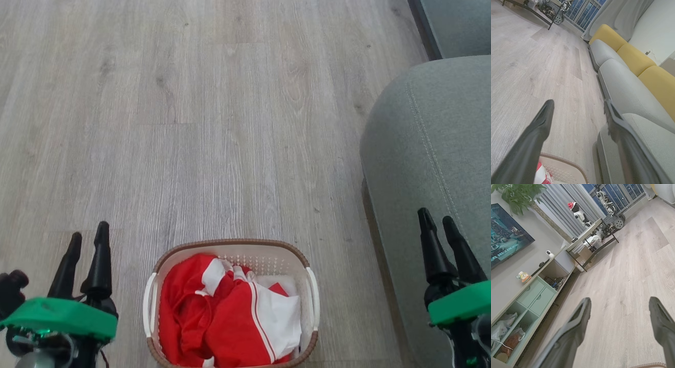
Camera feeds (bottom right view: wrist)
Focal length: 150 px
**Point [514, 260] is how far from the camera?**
About 233.2 centimeters.

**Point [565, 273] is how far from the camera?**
About 237.7 centimeters.

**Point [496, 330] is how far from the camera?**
About 155.4 centimeters.

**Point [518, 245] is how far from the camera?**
About 242.4 centimeters.

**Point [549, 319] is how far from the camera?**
About 203.3 centimeters.

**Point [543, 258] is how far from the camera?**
About 267.3 centimeters.

